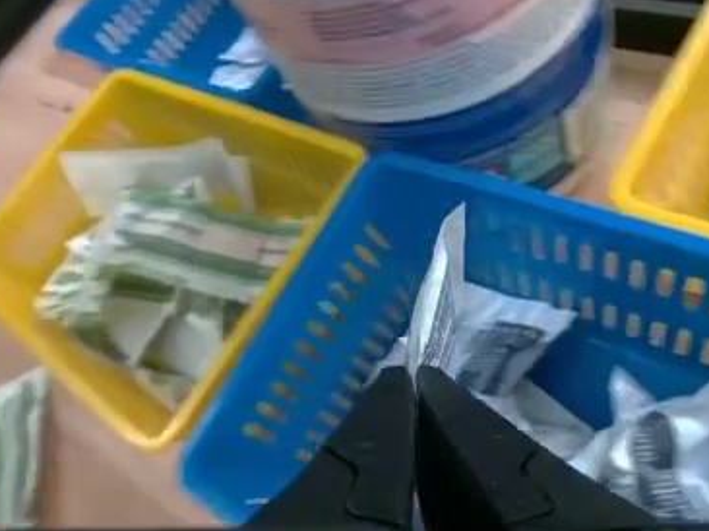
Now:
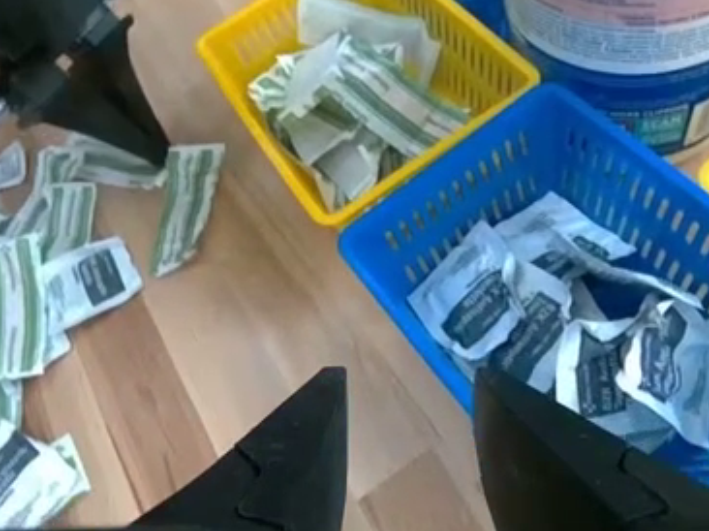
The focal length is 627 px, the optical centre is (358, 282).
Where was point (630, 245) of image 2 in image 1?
[565, 310]
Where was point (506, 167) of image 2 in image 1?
[369, 274]
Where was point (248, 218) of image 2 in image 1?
[96, 449]
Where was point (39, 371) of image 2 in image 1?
out of view
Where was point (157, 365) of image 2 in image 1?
out of view
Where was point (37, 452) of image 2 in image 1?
out of view
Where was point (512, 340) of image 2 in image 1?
hidden
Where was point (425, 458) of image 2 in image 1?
out of view
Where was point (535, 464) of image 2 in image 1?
on the gripper
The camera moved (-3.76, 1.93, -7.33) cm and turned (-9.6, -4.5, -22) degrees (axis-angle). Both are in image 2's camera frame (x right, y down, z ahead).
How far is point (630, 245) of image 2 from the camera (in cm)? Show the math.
Same point in image 1: (565, 310)
Lens distortion: small
Without the rotation = (565, 310) rotated by (9.6, 4.5, 22) degrees = (613, 294)
Shift in y = 294 - 245 = 49 px
Pixels from centre = 294 - 282 = 12 px
Depth = (focal length · move down - pixels from centre · move ahead) / shift = (627 · 1.93 - 12 · (-7.33)) / 49 = (1210.11 - (-87.96)) / 49 = 1298.07 / 49 = 26.5 cm
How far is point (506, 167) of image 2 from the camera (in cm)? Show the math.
Same point in image 1: (369, 274)
Lens distortion: small
Without the rotation = (369, 274) rotated by (9.6, 4.5, 22) degrees = (440, 184)
Shift in x = 440 - 506 = -66 px
Pixels from centre = 440 - 358 = 82 px
Depth = (focal length · move right - pixels from centre · move ahead) / shift = (627 · (-3.76) - 82 · (-7.33)) / (-66) = (-2357.52 - (-601.06)) / (-66) = -1756.46 / (-66) = 26.6 cm
